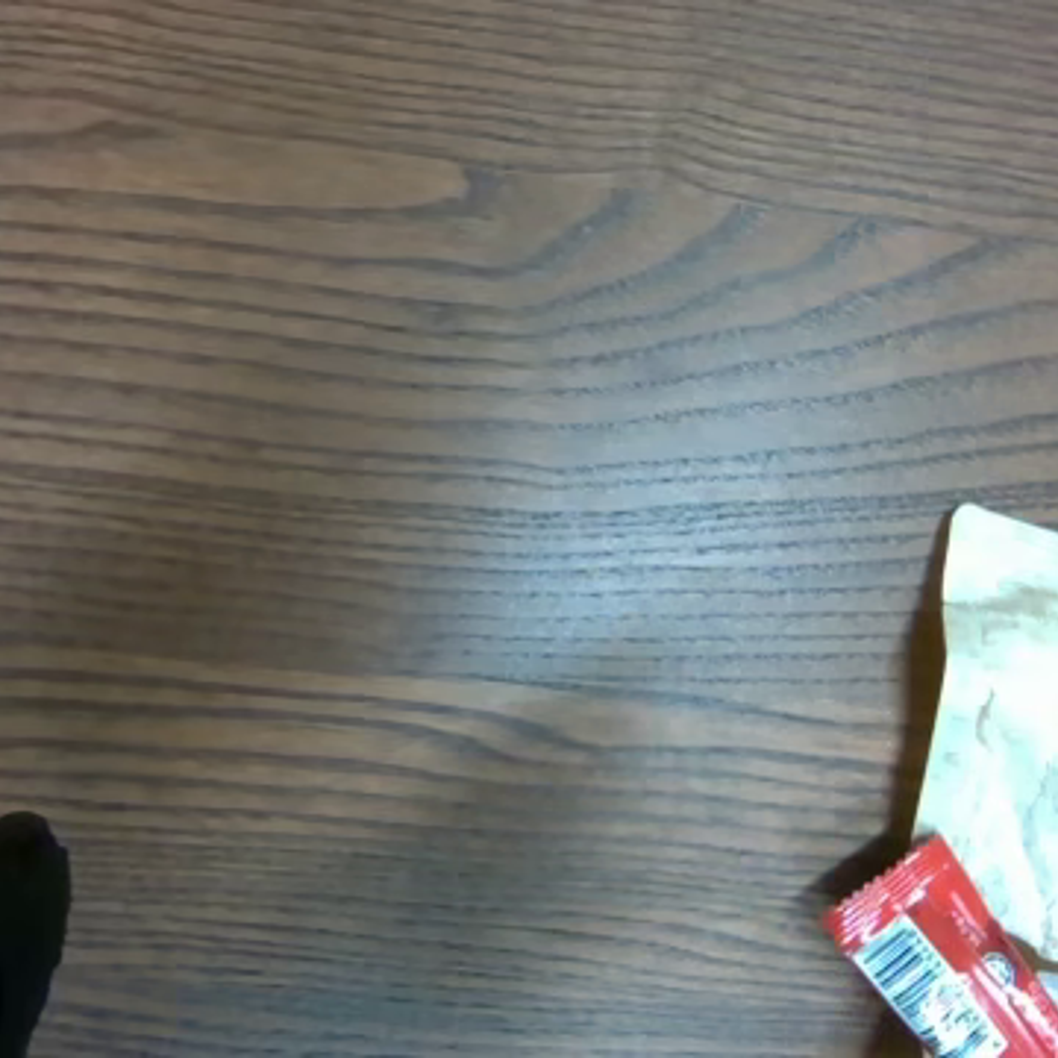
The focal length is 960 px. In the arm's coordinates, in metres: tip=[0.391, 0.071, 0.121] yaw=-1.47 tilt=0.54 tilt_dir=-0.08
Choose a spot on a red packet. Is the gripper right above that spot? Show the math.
Red packet: pixel (915, 927)
Going straight down, the gripper lands at: (493, 719)
Offset right in the image ≈ 0.094 m
Offset up in the image ≈ -0.045 m
Image right, in the arm's axes = (cos(yaw), sin(yaw)) = (cos(-1.47), sin(-1.47)) = (0.101, -0.995)
Image up, in the arm's axes = (-sin(yaw), cos(yaw)) = (0.995, 0.101)
Move = offset right * image right + offset up * image up = 0.094 * (0.101, -0.995) + (-0.045) * (0.995, 0.101) = (-0.035, -0.098) m
Target = tip + move = (0.391, 0.071) + (-0.035, -0.098) = (0.356, -0.027) m
Distance to move = sqrt((-0.035)^2 + (-0.098)^2) = 0.104 m
Lined up (within 0.02 m)? 0.104 >= 0.02, so no
